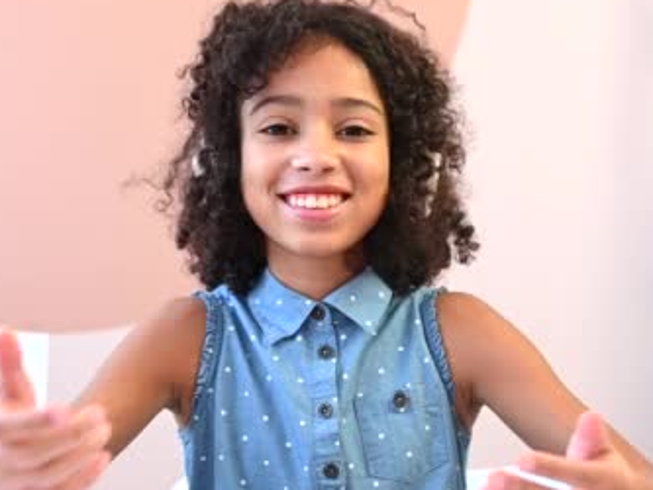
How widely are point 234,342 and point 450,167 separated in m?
0.32

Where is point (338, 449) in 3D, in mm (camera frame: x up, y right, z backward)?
(-171, 10, -1096)

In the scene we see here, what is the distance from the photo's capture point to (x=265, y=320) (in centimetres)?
115

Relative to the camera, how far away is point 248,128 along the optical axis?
45.7 inches

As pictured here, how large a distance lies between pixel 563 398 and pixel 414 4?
1134 mm

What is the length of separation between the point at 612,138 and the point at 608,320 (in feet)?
0.94

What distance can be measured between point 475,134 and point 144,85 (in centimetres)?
53

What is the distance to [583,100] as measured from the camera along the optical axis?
209cm

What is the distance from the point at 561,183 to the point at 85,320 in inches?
30.2

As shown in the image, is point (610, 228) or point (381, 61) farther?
point (610, 228)

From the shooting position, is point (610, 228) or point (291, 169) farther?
point (610, 228)

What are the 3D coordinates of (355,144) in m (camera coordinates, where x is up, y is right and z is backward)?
(0.09, 0.03, -1.13)

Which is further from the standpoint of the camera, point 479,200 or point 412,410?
point 479,200

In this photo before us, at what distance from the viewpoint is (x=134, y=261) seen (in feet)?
6.70

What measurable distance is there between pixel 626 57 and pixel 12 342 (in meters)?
1.64

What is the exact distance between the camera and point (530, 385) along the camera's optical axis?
3.68 feet

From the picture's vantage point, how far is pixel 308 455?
110 cm

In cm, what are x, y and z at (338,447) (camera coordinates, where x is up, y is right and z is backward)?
(-17, 1, -110)

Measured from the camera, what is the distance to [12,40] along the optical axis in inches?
83.9

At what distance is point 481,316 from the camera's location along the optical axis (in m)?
1.19

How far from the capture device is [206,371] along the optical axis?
116 centimetres
